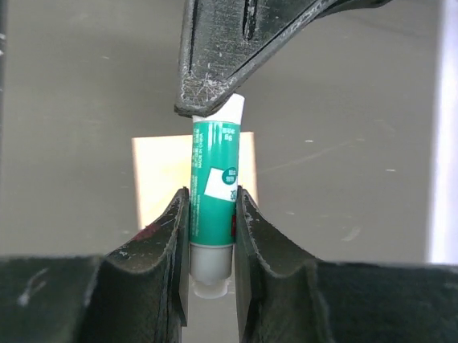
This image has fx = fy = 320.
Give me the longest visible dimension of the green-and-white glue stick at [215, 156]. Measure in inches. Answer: Best guess, 2.9 inches.
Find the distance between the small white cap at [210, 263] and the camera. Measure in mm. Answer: 122 millimeters, roughly.
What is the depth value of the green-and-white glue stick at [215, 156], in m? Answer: About 0.121 meters from the camera.
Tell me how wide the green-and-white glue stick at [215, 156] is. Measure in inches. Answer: The green-and-white glue stick at [215, 156]: about 0.7 inches.
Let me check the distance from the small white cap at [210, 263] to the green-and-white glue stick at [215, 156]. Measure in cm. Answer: Close to 4.1 centimeters.
